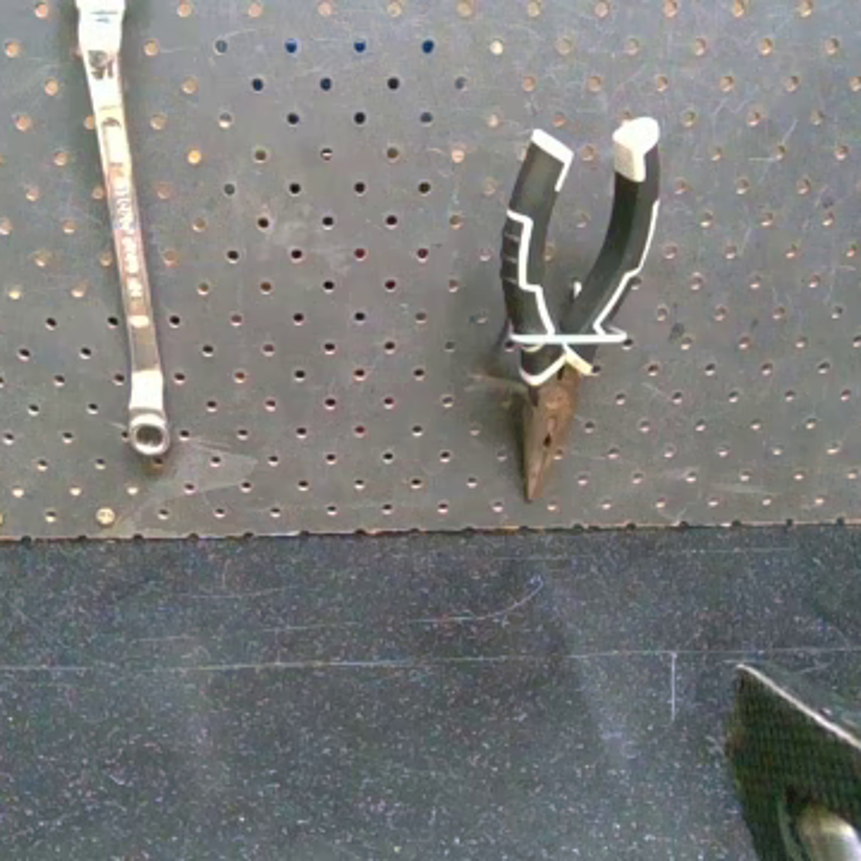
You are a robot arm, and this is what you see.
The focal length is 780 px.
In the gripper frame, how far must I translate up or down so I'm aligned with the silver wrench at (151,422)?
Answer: Move 6.9 cm down.
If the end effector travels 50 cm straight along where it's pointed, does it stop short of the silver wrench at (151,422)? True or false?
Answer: false
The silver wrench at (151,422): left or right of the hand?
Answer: The silver wrench at (151,422)? left.
